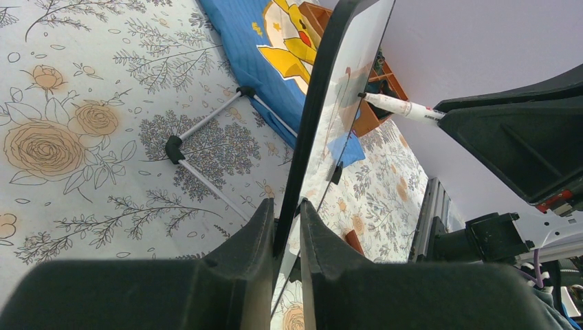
The spot at pixel (x=168, y=54) — depth? Tell me briefly.

It's roughly 29.6 cm from the lens.

How far away does the spot at pixel (x=324, y=212) sit from the point where this was shot? Tell me briefly.

Around 37.3 cm.

Estimate the true distance between the spot at pixel (x=324, y=212) and the spot at pixel (x=299, y=80). Tell me briefly.

It comes to 22.0 cm.

Give me the depth of the spot at pixel (x=559, y=97). Tell me briefly.

Close to 17.9 cm.

Estimate the distance between the camera and the spot at pixel (x=15, y=236). Tell me briefly.

That's 15.7 cm.

what depth is the spot at pixel (x=390, y=237) at
Tell me briefly.

Close to 47.8 cm.

